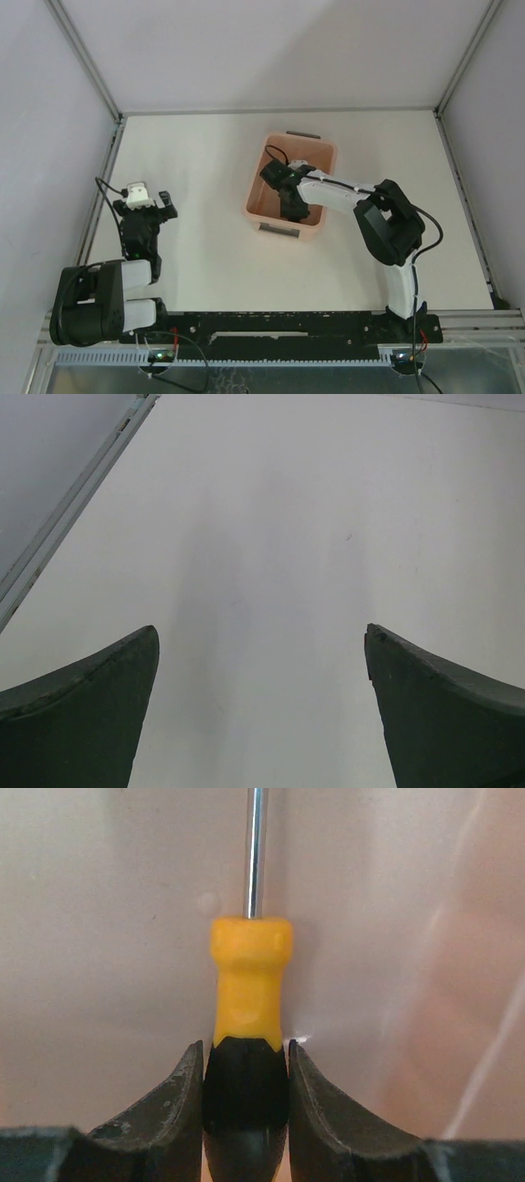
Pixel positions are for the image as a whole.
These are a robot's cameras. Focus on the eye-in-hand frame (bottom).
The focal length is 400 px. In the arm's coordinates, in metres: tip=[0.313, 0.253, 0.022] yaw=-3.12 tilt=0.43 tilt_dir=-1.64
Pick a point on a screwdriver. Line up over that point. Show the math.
Screwdriver: pixel (251, 971)
Going straight down, the gripper lands at: (250, 1052)
Offset right in the picture ≈ 0.000 m
Offset up in the picture ≈ 0.035 m
Picture right, in the arm's axes = (cos(yaw), sin(yaw)) = (cos(-3.12), sin(-3.12)) = (-1.000, -0.022)
Picture up, in the arm's axes = (-sin(yaw), cos(yaw)) = (0.022, -1.000)
Move = offset right × picture right + offset up × picture up = 0.000 × (-1.000, -0.022) + 0.035 × (0.022, -1.000) = (0.001, -0.035) m
Target = tip + move = (0.313, 0.253) + (0.001, -0.035) = (0.314, 0.218) m
Length of the move = √(0.001² + (-0.035)²) = 0.035 m
Lined up to begin with (within 0.02 m)? 0.035 ≥ 0.02, so no
